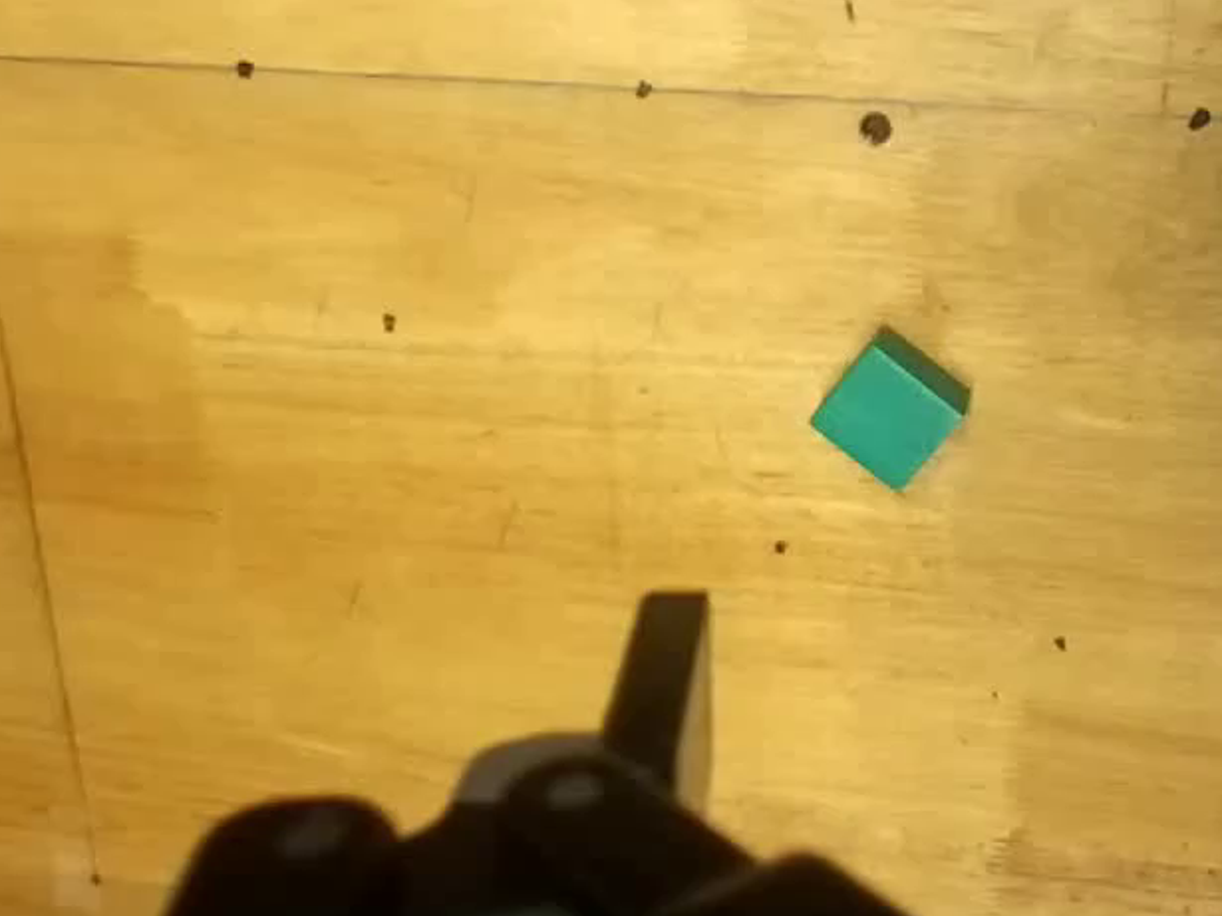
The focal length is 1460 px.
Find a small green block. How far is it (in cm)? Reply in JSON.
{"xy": [893, 410], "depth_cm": 42.2}
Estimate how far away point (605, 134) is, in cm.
43.1
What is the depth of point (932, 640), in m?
0.47
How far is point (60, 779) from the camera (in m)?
0.55
